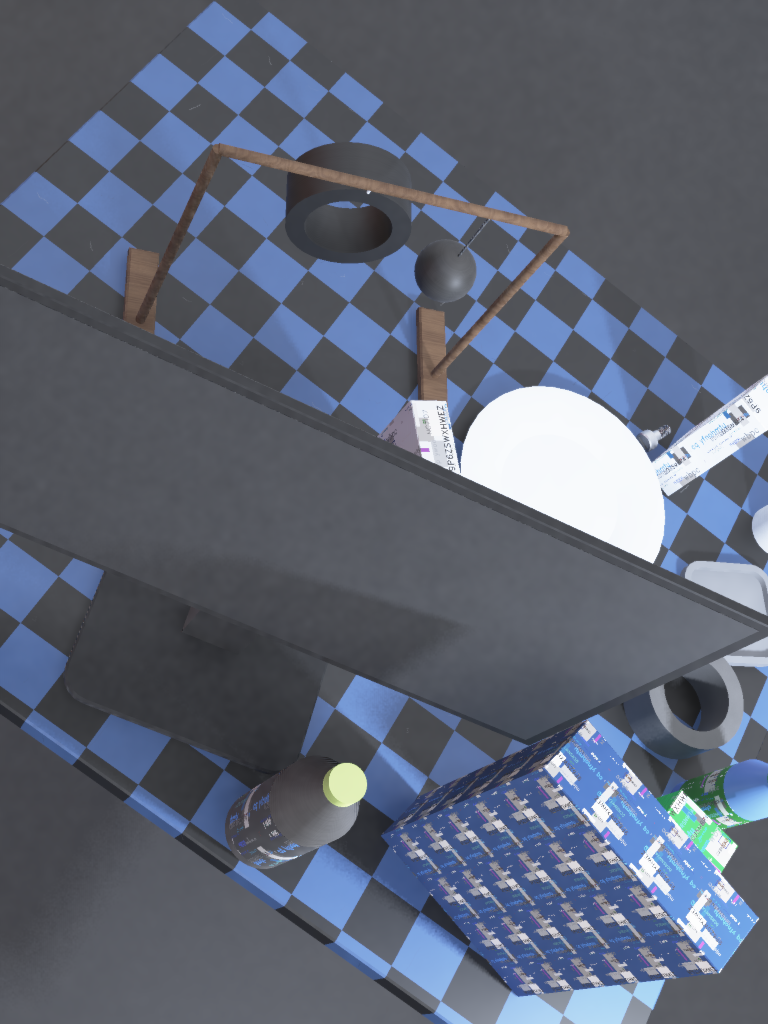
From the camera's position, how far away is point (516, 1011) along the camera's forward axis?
46.88 inches

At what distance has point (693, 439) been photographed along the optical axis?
4.596 feet

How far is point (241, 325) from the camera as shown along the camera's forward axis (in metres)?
1.344

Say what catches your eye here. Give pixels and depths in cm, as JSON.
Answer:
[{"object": "ball", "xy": [445, 271], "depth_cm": 119.3}, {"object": "bottle", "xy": [295, 811], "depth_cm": 101.4}]

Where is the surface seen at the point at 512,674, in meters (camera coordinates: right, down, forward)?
(0.101, 0.128, 1.056)

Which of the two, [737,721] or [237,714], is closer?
[237,714]

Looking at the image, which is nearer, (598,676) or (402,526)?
(402,526)

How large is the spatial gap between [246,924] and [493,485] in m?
0.906

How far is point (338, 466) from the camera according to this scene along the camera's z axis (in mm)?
847

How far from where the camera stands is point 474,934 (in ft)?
3.883

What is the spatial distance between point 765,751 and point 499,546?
1.705m

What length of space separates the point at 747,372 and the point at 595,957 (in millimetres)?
1905

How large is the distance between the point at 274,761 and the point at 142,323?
43.7 centimetres

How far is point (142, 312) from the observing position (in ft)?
4.163

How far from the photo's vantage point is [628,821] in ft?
3.125

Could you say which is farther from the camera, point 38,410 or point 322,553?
point 322,553

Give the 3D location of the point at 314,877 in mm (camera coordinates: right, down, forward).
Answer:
(-60, 318, 1165)

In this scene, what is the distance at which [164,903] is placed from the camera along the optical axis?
1.919 meters
